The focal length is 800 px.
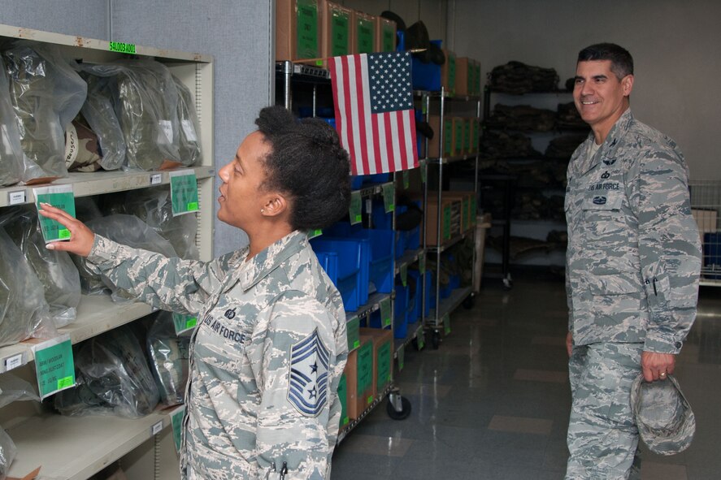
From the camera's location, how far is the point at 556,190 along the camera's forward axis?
30.8 feet

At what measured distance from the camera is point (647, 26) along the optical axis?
29.5 feet

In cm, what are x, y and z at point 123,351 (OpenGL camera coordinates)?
(-82, -39, -279)

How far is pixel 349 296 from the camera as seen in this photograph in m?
4.02

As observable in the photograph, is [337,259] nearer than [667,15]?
Yes

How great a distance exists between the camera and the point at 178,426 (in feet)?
9.04

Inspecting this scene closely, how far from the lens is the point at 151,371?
2840 millimetres

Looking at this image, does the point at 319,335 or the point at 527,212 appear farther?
the point at 527,212

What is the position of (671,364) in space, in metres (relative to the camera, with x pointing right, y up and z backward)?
(1.06, -0.43, -2.75)

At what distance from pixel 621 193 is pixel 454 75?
4320mm

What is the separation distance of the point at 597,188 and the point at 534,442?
1.86 metres

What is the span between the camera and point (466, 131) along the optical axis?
7.30 m

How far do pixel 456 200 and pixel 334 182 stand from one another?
16.9 ft

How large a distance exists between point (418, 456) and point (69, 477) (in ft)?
7.25

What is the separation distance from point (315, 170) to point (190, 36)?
1612 mm

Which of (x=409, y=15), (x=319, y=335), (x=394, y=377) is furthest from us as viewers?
(x=409, y=15)

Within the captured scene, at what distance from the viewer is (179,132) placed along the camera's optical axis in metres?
2.83

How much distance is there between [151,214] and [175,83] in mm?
477

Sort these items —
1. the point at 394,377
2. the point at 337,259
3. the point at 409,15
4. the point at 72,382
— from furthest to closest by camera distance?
the point at 409,15, the point at 394,377, the point at 337,259, the point at 72,382

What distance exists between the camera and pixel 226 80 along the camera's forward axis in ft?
9.88

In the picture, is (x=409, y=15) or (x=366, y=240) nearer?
(x=366, y=240)

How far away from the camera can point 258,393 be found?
1.68 m

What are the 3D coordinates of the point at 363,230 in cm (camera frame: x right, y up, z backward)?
(2, 6, -474)
